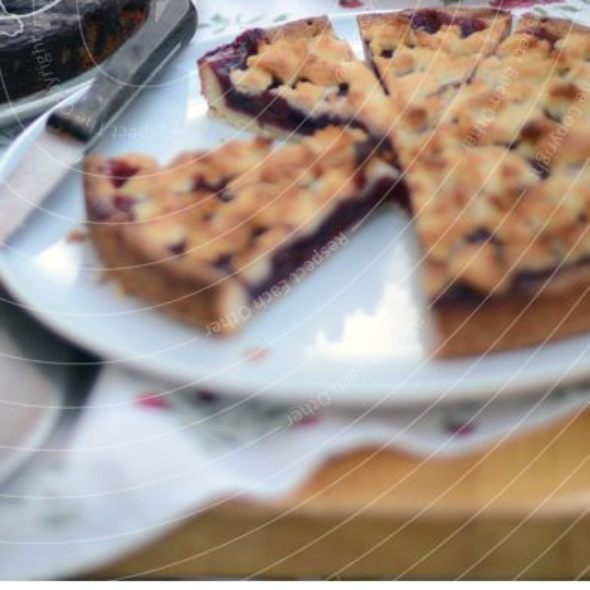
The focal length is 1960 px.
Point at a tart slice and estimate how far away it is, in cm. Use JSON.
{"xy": [229, 220], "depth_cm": 68.0}
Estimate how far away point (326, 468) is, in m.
0.644
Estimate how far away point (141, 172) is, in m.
0.710
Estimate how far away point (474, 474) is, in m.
0.641
